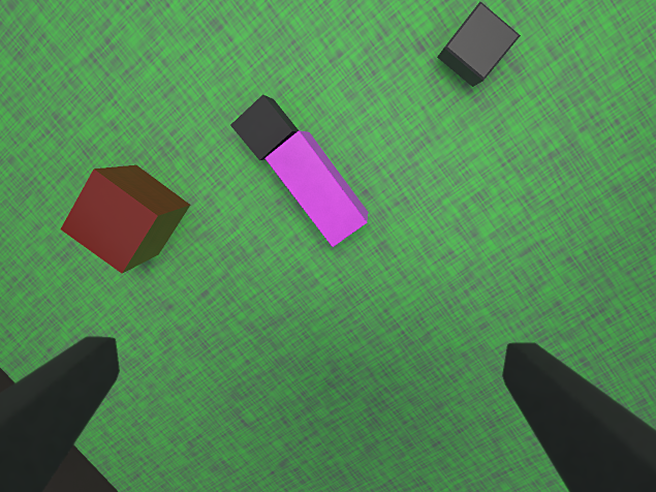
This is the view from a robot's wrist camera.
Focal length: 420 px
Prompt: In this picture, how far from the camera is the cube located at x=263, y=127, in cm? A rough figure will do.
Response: Approx. 31 centimetres

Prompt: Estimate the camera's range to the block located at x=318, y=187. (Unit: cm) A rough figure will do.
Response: Approx. 30 centimetres

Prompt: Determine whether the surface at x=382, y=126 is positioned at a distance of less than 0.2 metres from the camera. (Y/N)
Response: N

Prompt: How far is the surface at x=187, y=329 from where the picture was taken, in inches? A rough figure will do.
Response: Approx. 16 inches

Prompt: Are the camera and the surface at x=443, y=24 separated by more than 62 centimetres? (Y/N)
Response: N

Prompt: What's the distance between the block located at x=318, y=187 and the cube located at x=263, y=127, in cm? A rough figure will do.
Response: Approx. 6 centimetres

